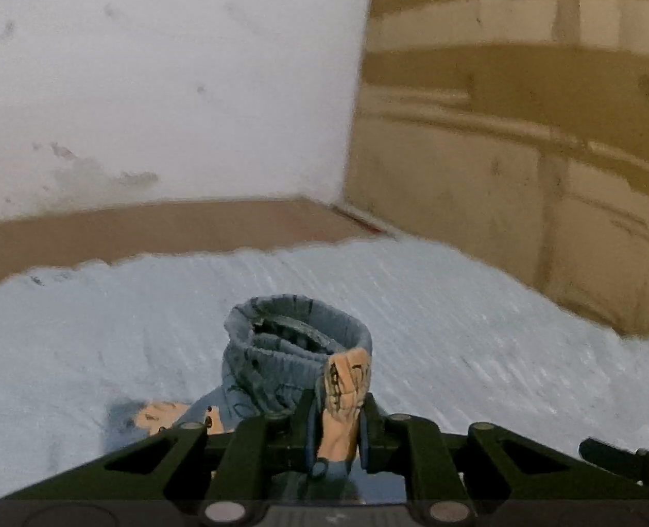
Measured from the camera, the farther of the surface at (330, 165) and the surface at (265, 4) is the surface at (330, 165).
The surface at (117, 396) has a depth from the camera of 30 cm.
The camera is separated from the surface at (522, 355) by 43 cm.
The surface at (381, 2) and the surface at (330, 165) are 74 cm apart.
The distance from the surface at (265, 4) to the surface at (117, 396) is 144 cm.
